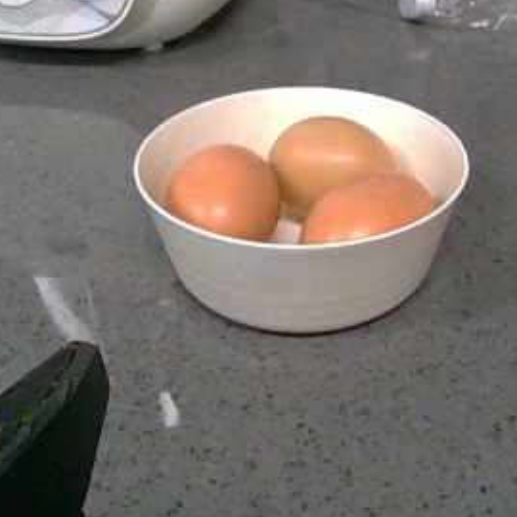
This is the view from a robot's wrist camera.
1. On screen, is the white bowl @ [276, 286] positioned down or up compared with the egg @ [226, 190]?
Down
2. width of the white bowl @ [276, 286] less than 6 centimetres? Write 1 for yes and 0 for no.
0
